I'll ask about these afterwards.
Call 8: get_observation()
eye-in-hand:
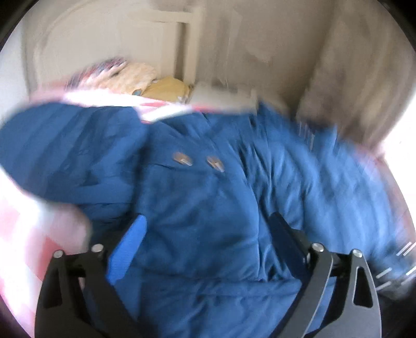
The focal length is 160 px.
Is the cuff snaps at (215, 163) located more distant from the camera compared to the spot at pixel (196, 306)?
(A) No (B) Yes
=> B
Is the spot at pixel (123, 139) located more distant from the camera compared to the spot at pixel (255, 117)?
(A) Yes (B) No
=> B
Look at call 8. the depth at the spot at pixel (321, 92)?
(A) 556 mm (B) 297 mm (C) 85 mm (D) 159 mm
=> A
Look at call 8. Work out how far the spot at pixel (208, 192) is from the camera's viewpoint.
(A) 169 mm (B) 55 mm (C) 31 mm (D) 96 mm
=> A
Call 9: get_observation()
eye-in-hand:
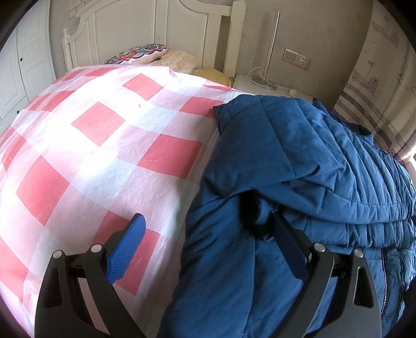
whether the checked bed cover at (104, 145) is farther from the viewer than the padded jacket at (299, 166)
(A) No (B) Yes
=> B
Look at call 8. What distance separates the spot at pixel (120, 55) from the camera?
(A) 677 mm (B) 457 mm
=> A
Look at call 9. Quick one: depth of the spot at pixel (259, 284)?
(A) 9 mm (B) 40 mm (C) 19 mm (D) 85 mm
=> D
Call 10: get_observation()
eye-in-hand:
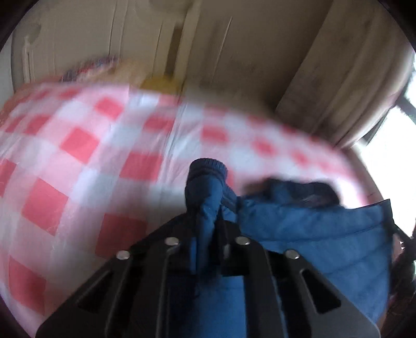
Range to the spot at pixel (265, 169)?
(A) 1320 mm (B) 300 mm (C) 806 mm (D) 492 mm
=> B
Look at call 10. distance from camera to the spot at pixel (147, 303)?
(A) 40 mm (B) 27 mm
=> A
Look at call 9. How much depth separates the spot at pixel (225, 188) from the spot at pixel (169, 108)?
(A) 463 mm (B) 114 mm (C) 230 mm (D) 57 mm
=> B
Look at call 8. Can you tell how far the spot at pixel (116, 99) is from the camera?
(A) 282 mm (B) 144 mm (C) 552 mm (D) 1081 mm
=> A
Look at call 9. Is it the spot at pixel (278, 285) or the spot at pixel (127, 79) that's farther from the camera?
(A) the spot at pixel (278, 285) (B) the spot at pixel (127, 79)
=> B
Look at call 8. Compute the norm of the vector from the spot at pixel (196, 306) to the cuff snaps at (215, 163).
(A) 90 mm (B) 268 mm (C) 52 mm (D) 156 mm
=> D
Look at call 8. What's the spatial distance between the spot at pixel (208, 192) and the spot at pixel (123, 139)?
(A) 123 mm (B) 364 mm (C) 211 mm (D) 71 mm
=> A
